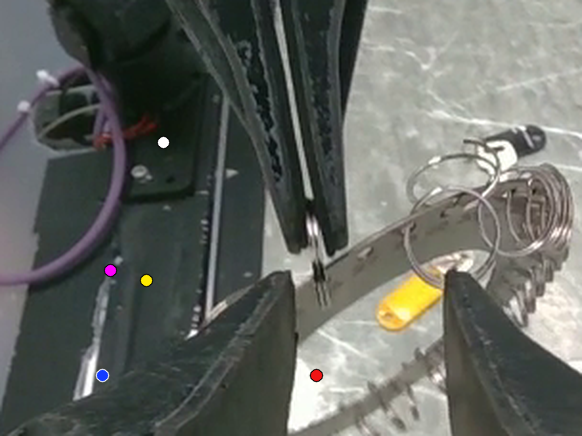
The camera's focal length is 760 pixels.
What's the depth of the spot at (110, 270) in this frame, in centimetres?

51.5 centimetres

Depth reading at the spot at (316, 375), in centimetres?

44.5 centimetres

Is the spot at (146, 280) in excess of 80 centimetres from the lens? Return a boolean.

False

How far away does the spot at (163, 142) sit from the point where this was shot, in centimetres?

56.3 centimetres

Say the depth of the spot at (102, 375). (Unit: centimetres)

47.4 centimetres

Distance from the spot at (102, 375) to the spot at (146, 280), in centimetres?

6.7 centimetres

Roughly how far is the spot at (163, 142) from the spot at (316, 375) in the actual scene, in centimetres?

21.7 centimetres

